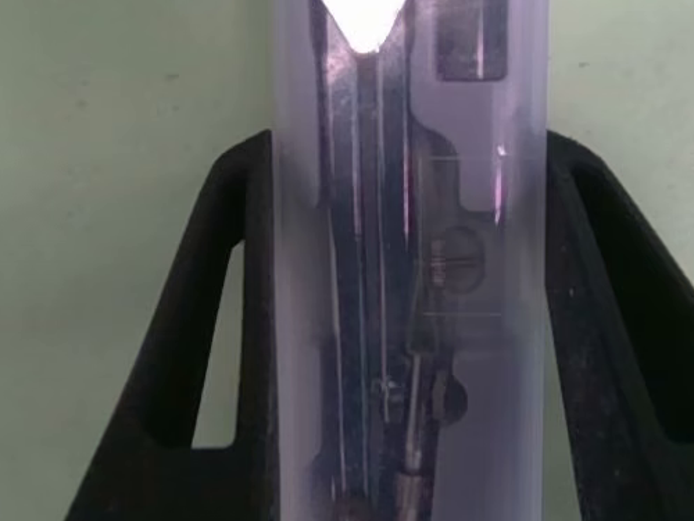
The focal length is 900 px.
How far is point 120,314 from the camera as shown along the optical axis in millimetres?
131

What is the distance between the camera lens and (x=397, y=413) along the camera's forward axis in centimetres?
12.2

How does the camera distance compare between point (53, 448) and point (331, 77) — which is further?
point (53, 448)

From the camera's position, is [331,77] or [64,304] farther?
[64,304]

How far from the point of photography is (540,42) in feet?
0.36

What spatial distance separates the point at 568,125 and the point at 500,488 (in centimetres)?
4.9

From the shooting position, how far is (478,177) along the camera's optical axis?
11.3 centimetres

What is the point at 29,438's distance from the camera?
0.14m

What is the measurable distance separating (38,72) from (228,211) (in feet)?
0.13

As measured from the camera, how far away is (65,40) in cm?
12.3

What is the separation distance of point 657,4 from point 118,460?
8.4 centimetres

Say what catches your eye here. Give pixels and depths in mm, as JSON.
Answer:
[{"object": "frosted plastic compass case", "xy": [411, 154], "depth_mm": 113}]

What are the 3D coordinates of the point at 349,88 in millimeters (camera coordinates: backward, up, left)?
(-112, 22, 0)

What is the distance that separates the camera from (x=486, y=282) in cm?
11.7

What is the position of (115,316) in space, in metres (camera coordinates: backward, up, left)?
(-0.132, -0.008, 0.034)

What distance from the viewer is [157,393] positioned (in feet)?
0.28

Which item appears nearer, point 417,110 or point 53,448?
point 417,110
